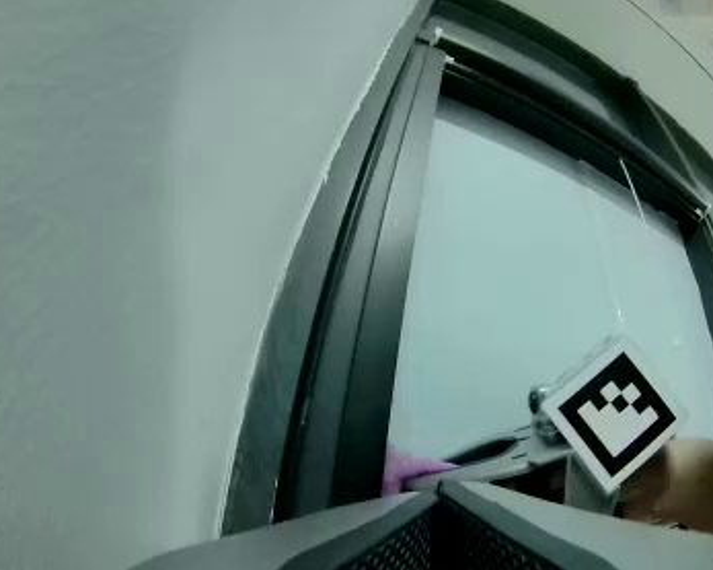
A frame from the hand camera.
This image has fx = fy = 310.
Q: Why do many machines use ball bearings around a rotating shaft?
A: Ball bearings reduce friction so the shaft can turn smoothly with less wear.
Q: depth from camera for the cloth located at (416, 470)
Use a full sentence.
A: The cloth located at (416, 470) lies at roughly 0.192 m from the camera.
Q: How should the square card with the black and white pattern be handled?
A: Hold it by its edges so the printed pattern stays clean, flat and uncovered.
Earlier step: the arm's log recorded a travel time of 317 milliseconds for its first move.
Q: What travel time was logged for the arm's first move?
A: The logged travel time was 317 milliseconds.
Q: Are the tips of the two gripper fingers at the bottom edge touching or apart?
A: The tips of the two gripper fingers are touching.
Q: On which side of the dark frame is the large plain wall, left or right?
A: Left
